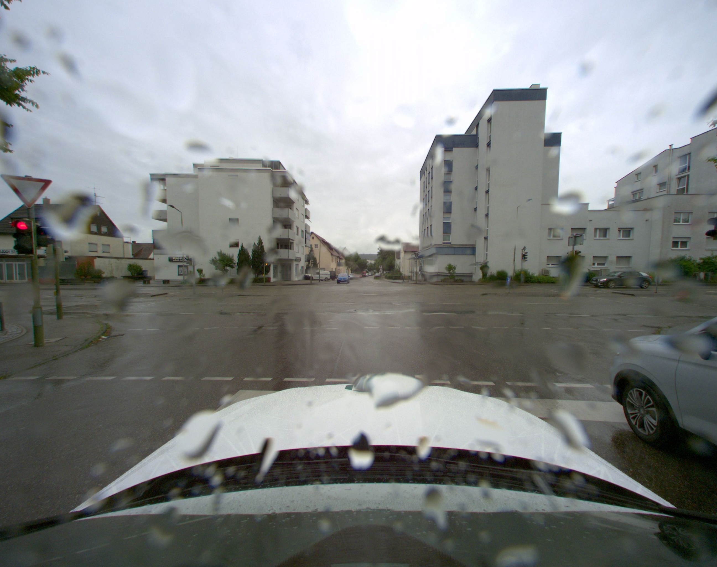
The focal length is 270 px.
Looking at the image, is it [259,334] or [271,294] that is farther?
[271,294]

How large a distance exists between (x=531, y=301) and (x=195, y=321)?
17.8 meters

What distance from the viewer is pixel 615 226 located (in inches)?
1222

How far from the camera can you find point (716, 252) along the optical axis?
29.6m

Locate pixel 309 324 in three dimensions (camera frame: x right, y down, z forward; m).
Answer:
(-1.99, 1.55, 9.78)

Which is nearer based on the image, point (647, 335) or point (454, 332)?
point (647, 335)

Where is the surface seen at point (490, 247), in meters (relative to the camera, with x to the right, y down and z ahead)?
(14.89, -4.01, 31.52)

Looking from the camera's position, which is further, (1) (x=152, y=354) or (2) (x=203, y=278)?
(2) (x=203, y=278)

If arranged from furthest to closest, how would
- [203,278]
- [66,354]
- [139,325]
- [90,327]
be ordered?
1. [203,278]
2. [139,325]
3. [90,327]
4. [66,354]

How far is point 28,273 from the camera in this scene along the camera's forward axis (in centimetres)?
3285

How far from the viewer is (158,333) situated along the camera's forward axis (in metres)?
8.89

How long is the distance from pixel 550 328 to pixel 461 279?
2489 cm

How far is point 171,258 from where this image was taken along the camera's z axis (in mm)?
35024

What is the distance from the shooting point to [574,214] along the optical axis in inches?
1230

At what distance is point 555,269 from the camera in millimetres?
31666

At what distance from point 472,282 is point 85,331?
3122cm

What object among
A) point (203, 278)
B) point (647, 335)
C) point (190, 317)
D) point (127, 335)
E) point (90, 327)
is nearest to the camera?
point (647, 335)

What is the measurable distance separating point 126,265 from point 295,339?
46573 mm

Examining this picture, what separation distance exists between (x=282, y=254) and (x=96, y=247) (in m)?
27.1

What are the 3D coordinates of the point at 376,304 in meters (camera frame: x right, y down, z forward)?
(0.72, 1.27, 15.49)

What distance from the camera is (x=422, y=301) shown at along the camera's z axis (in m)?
16.5

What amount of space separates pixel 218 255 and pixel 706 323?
1455 inches

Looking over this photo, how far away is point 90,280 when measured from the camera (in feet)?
101
